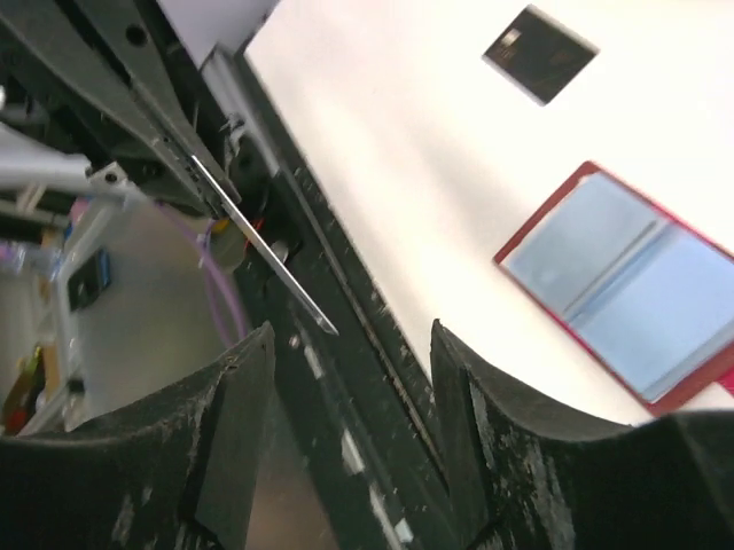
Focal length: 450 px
* **range to the dark card @ [539, 52]:** 37 cm.
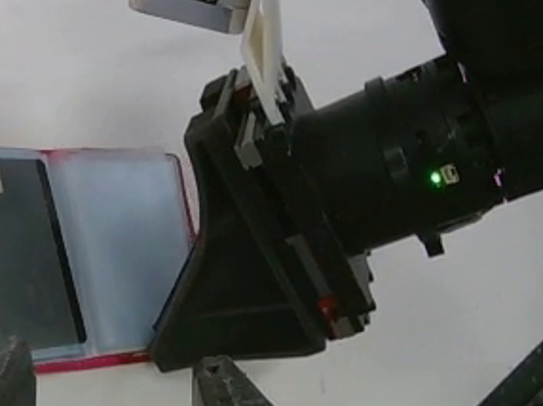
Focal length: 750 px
* **range to pixel [90, 387]:** 31 cm.
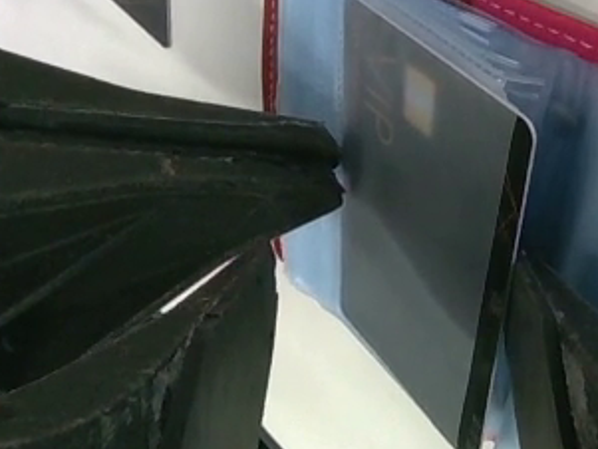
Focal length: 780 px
* **range to pixel [388, 320]:** 18 cm.
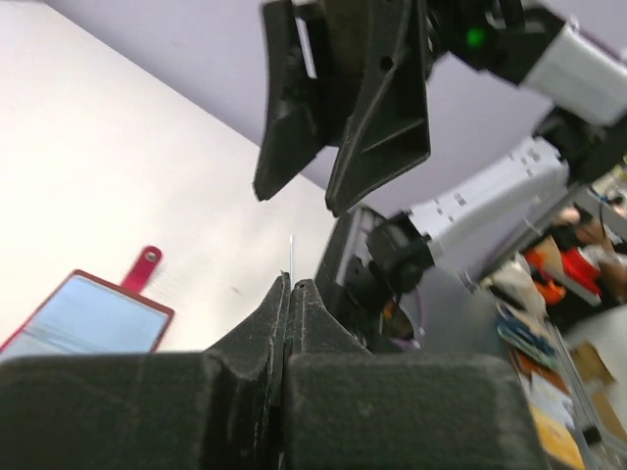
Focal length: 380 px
* **range to the thin credit card @ [290, 257]:** 56 cm.
